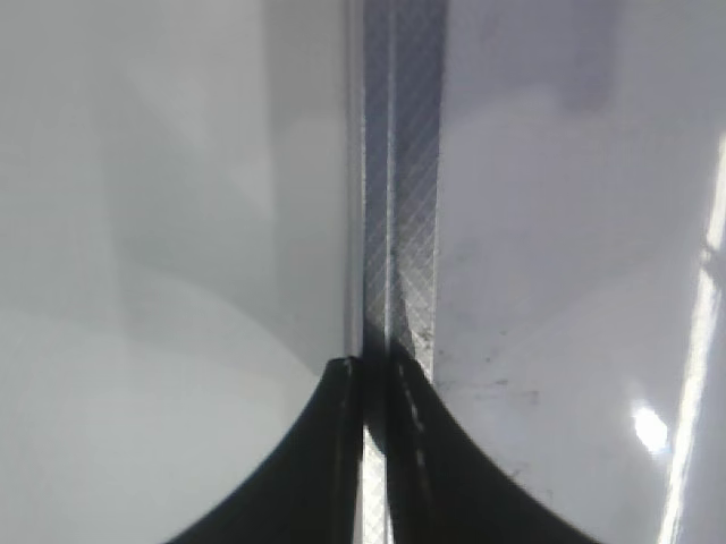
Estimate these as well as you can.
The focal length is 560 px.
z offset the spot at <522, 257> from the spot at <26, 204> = 2 cm
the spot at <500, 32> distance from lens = 13 cm
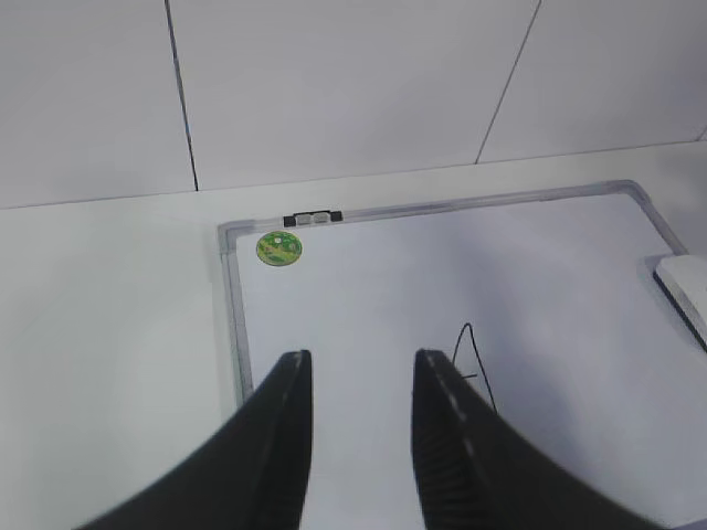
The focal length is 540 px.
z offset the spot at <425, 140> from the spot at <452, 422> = 64 cm
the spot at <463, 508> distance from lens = 8 cm
